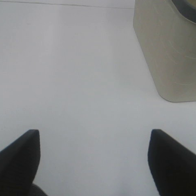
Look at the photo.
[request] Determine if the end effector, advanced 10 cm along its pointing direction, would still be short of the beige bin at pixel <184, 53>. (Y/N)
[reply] Y
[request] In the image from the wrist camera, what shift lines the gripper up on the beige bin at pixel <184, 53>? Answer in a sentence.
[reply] Shift 14.7 cm right and 1.2 cm up.
